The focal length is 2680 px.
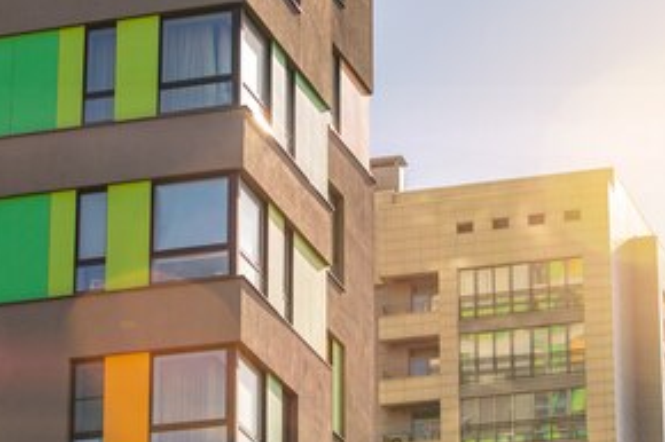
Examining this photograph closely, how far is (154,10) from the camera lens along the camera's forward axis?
2044 inches

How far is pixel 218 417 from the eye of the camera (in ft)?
160

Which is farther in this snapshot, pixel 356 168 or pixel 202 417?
pixel 356 168

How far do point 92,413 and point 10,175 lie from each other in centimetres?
520

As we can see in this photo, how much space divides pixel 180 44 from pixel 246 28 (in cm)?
133

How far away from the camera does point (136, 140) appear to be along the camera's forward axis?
5102cm

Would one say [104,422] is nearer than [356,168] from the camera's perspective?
Yes

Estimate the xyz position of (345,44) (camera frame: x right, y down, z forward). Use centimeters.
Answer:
(28, -391, 5942)

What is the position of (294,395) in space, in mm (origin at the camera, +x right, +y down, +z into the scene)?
(-731, 3364, 51591)

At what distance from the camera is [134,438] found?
160 feet

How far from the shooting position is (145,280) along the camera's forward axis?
1968 inches

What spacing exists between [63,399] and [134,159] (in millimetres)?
4852

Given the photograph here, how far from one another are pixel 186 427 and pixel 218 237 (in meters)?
3.74

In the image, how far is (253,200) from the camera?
2016 inches

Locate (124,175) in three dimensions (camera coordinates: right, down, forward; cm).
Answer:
(-394, -87, 5085)

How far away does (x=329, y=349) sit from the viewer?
184 feet

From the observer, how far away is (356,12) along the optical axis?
60.6 metres

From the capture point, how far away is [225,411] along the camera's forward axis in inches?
1923

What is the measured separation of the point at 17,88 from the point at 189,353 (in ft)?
22.6

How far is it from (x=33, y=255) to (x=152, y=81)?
13.3 ft
